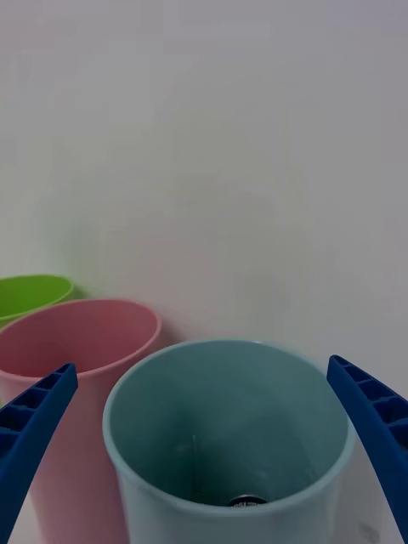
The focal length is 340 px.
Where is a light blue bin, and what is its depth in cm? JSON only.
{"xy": [169, 501], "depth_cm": 16.0}
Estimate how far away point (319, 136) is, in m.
0.243
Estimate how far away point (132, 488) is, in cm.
17.9
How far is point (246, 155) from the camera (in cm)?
28.2
